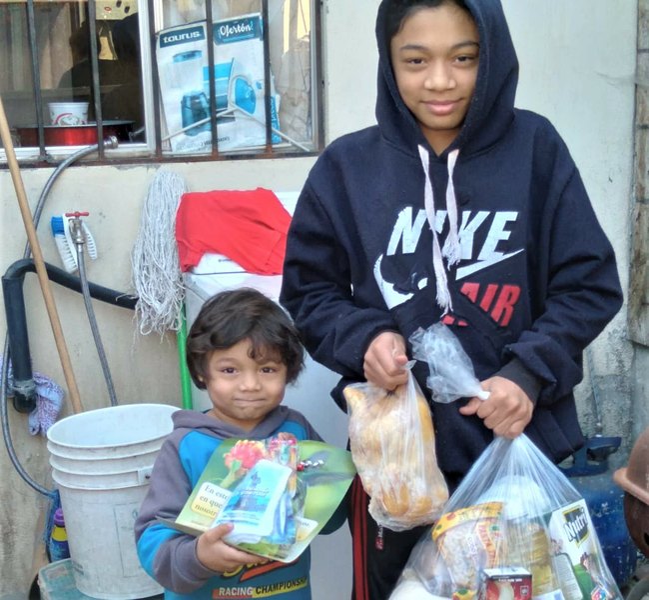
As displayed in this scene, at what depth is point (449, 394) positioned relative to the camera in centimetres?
181

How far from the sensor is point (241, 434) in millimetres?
2072

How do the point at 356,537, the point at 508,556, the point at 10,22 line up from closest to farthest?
the point at 508,556 < the point at 356,537 < the point at 10,22

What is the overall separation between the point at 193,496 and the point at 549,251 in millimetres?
822

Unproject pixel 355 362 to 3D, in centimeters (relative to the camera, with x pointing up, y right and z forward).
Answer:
(-12, 6, 189)

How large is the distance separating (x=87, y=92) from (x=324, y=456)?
2.14 meters

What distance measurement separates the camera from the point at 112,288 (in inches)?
141

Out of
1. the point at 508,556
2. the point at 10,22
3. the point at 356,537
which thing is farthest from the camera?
the point at 10,22

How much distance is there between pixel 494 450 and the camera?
1841mm

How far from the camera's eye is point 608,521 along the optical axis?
3.33 meters

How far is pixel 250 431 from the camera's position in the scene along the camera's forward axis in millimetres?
2092

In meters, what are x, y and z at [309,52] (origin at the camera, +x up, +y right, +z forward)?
(0.94, -0.06, 3.77)

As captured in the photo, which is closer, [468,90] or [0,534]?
[468,90]

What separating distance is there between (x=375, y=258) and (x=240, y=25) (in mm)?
2036

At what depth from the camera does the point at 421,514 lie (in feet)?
5.99

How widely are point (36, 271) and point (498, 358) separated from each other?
6.69ft

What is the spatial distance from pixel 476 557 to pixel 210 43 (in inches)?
97.4

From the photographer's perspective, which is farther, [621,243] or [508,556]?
[621,243]

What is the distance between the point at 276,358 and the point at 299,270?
0.63 feet

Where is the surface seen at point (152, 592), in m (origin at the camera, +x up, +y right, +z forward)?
(-0.90, -0.53, 3.04)

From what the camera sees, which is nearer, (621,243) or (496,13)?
(496,13)

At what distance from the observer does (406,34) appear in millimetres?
1848

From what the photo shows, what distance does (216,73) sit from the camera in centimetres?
370
